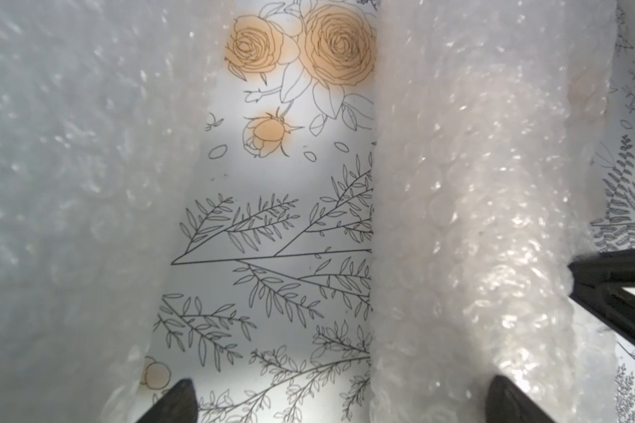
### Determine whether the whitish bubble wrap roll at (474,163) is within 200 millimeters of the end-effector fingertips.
Yes.

